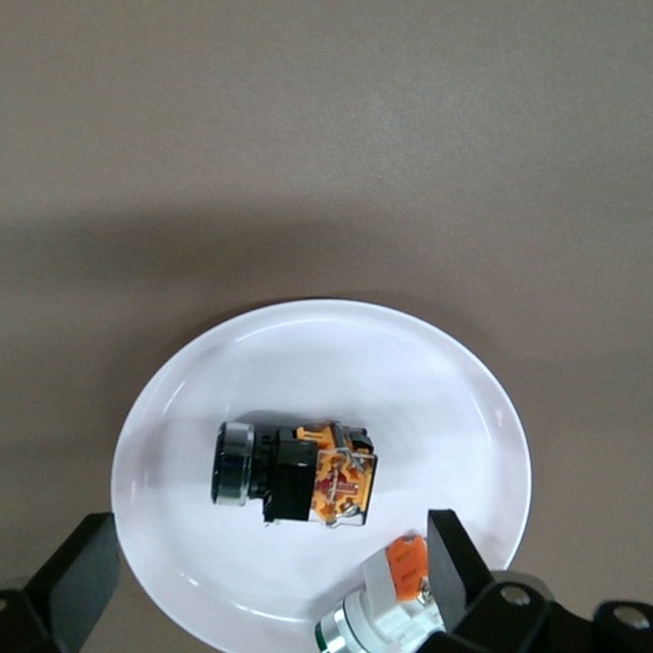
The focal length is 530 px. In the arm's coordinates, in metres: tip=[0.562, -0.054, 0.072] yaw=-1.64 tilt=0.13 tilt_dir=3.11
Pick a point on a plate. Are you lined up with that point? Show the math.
Plate: pixel (250, 585)
Spot straight below the gripper: (279, 428)
Gap right in the picture ≈ -0.017 m
Gap up in the picture ≈ -0.088 m
Picture right, in the arm's axes = (cos(yaw), sin(yaw)) = (cos(-1.64), sin(-1.64)) = (-0.069, -0.998)
Picture up, in the arm's axes = (-sin(yaw), cos(yaw)) = (0.998, -0.069)
Move = gap right × picture right + gap up × picture up = -0.017 × (-0.069, -0.998) + (-0.088) × (0.998, -0.069) = (-0.087, 0.023) m
New position = tip + move = (0.562, -0.054) + (-0.087, 0.023) = (0.475, -0.031) m
Length of the move = √((-0.087)² + 0.023²) = 0.090 m
Lined up (within 0.02 m)? 0.090 ≥ 0.02, so no
